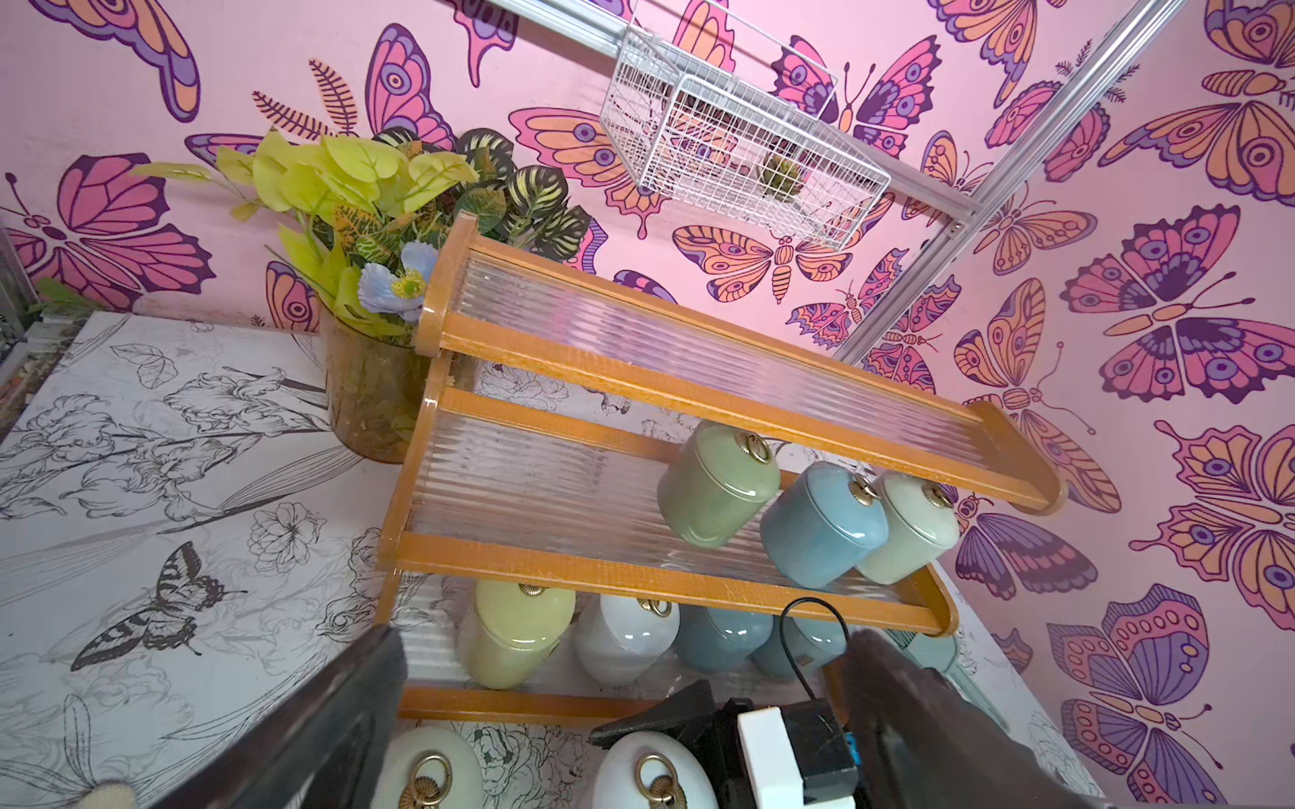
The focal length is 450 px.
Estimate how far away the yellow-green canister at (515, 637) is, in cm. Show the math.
Actual size ≈ 7.6 cm
Opposite edges: (460, 629), (556, 643)
Apparent size = √((556 − 460)² + (643 − 629)²) = 97 px
Depth = focal length × actual size / apparent size = 450 × 7.6 / 97 = 35.3 cm
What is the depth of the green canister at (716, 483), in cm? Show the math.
Actual size ≈ 7.1 cm
Opposite edges: (682, 449), (751, 518)
Apparent size = √((751 − 682)² + (518 − 449)²) = 98 px
Depth = focal length × actual size / apparent size = 450 × 7.1 / 98 = 32.6 cm
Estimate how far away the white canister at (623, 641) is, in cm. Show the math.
Actual size ≈ 8.4 cm
Opposite edges: (574, 637), (669, 646)
Apparent size = √((669 − 574)² + (646 − 637)²) = 95 px
Depth = focal length × actual size / apparent size = 450 × 8.4 / 95 = 39.8 cm
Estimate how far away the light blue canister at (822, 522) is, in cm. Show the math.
Actual size ≈ 9.8 cm
Opposite edges: (773, 561), (871, 485)
Apparent size = √((871 − 773)² + (561 − 485)²) = 124 px
Depth = focal length × actual size / apparent size = 450 × 9.8 / 124 = 35.6 cm
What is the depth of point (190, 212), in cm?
46.2
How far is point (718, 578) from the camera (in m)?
0.356
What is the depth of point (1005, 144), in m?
0.709
